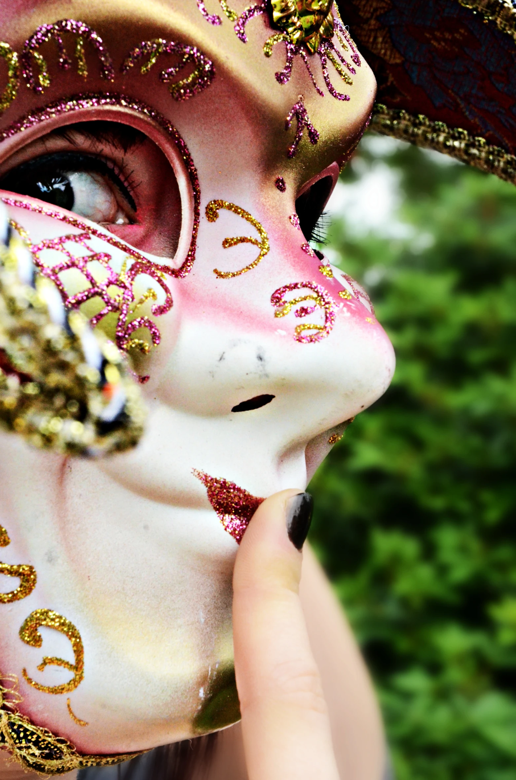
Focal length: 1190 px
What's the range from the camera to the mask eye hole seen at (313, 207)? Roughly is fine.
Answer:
36 centimeters
